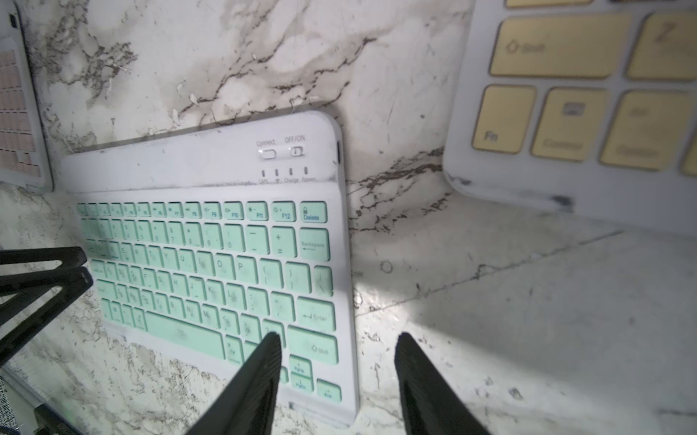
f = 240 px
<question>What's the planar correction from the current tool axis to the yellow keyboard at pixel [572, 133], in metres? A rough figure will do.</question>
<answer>0.07 metres right; 0.07 metres up</answer>
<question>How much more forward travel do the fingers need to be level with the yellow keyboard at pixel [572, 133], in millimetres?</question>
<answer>15 millimetres</answer>
